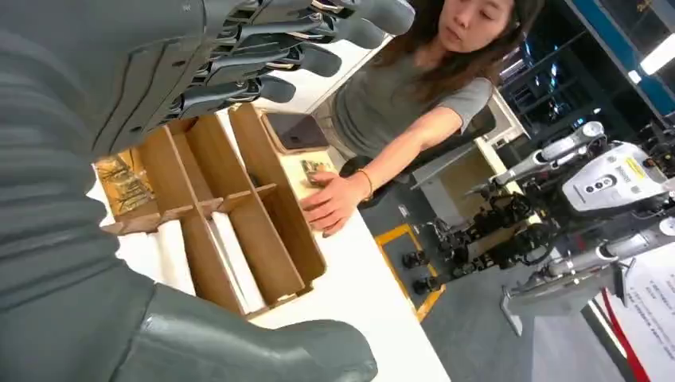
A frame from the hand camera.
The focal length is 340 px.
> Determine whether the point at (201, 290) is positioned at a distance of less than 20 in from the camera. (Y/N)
Y.
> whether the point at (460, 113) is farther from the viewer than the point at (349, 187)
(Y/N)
Y.
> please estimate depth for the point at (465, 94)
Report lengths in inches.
27.0 in.
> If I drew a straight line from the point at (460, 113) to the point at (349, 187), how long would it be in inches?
11.7 in.
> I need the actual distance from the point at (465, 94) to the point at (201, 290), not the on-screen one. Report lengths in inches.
24.2 in.
